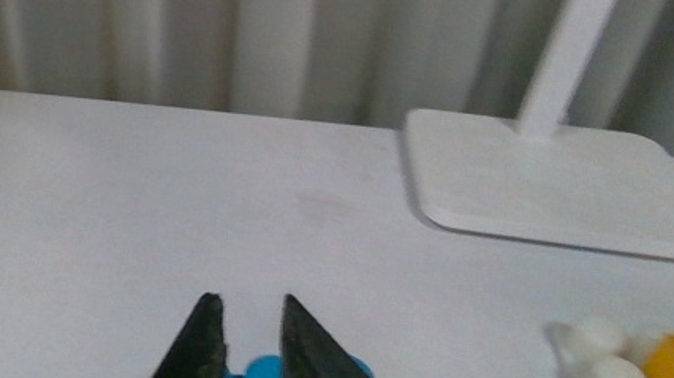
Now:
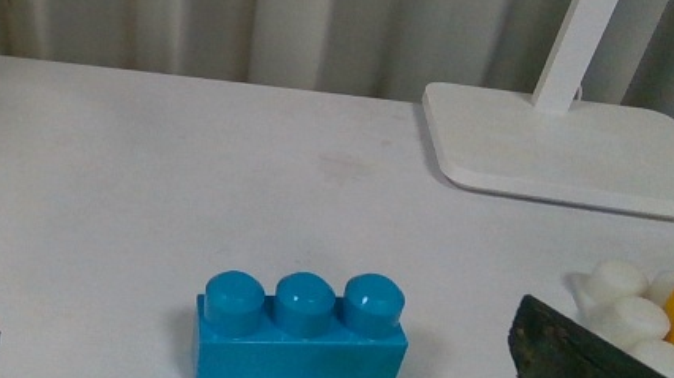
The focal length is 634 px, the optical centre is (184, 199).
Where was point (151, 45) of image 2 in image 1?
[129, 68]
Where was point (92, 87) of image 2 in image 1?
[69, 122]
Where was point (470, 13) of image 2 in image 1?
[453, 36]
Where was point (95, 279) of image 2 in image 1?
[66, 346]
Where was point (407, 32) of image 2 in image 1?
[390, 52]
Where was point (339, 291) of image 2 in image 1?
hidden
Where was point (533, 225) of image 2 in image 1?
[515, 268]
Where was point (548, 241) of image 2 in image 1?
[529, 286]
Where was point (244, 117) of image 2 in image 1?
[223, 152]
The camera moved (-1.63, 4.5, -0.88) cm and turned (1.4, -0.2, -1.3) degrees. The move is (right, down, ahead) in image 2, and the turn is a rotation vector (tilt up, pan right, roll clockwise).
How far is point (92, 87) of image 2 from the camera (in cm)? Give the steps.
Match in image 1: (69, 122)
Lens distortion: small
Corrected for the turn = (69, 122) rotated by (-1.4, 0.2, 1.3) degrees = (73, 135)
Parallax in y = 135 - 87 = 48 px
Pixels from centre = 135 - 199 = -64 px
Depth = (focal length * move down - pixels from centre * move ahead) / parallax = (634 * 4.5 - (-64) * (-0.88)) / 48 = (2853 - 56.32) / 48 = 2796.68 / 48 = 58.3 cm
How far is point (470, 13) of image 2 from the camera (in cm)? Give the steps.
Match in image 1: (453, 36)
Lens distortion: small
Corrected for the turn = (453, 36) rotated by (-1.4, 0.2, 1.3) degrees = (457, 58)
Parallax in y = 58 - 13 = 45 px
Pixels from centre = 58 - 199 = -141 px
Depth = (focal length * move down - pixels from centre * move ahead) / parallax = (634 * 4.5 - (-141) * (-0.88)) / 45 = (2853 - 124.08) / 45 = 2728.92 / 45 = 60.6 cm
